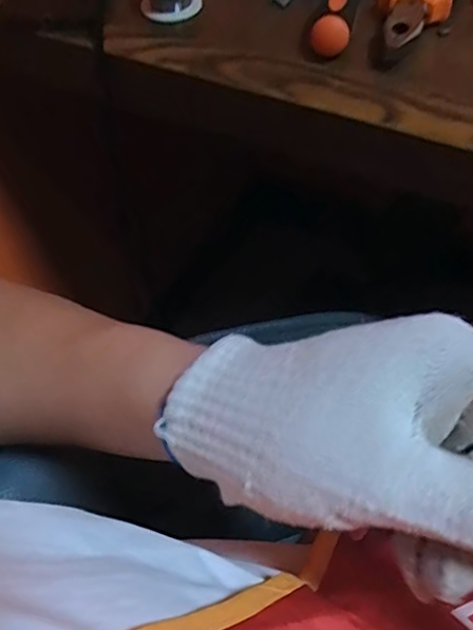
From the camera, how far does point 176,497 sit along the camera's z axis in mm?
403

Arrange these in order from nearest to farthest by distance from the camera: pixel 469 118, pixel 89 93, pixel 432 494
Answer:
pixel 432 494 → pixel 469 118 → pixel 89 93

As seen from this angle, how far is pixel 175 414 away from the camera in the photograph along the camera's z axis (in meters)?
0.22

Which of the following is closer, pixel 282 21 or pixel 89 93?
pixel 282 21

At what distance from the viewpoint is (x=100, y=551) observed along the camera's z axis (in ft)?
0.76

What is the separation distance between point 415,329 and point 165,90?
369 millimetres

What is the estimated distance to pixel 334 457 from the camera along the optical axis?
0.19m

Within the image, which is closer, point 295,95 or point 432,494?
point 432,494

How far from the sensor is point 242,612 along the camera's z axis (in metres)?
0.21

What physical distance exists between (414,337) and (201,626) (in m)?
0.12

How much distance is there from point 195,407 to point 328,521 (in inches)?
2.40

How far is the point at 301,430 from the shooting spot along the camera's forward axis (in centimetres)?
19.2

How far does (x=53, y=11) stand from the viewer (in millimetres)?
539

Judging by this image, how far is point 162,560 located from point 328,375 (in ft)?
0.36

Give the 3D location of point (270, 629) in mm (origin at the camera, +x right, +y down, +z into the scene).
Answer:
(13, 115, 207)

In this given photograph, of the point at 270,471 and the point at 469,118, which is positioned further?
the point at 469,118

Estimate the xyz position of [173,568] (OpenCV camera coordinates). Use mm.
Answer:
(-26, 105, 234)

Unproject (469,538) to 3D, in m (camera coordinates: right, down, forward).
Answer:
(0.070, 0.068, 0.182)

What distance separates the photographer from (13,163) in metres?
0.63

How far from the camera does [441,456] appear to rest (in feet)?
0.62

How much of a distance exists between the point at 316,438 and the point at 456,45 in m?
0.32

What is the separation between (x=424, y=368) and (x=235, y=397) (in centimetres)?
6.2

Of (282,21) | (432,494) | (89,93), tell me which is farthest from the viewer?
(89,93)
